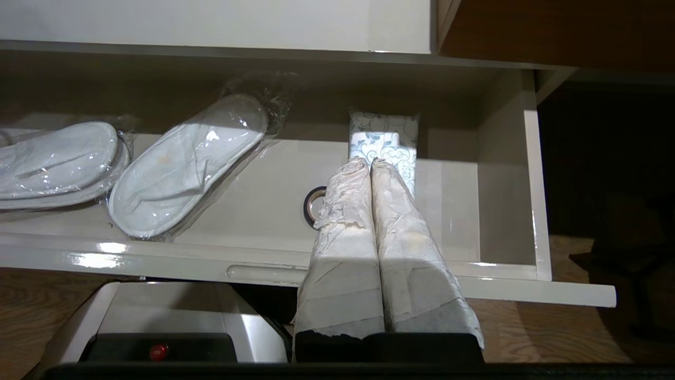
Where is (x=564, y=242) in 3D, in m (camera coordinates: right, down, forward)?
(0.588, 0.133, 0.895)

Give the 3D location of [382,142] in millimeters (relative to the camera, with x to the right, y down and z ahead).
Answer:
(60, -73, 501)

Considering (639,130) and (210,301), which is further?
(639,130)

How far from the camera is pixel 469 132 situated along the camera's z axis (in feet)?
1.76

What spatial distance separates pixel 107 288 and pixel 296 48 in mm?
584

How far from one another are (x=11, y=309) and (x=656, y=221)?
1.71 m

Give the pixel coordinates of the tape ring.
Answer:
(308,206)

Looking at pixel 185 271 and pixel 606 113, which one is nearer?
pixel 185 271

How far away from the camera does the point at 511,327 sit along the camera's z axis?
2.800 feet

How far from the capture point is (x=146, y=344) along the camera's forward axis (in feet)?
1.96

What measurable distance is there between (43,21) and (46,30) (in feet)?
0.04

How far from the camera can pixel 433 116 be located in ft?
1.78

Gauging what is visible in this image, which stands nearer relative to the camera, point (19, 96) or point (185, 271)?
point (185, 271)

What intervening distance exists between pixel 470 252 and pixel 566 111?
0.74 metres

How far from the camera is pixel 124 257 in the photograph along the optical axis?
0.35 m

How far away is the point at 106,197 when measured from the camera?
514 millimetres

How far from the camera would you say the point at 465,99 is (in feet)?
1.77

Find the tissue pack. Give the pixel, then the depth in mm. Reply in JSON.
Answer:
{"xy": [383, 137], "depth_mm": 503}

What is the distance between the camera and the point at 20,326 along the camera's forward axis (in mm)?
849
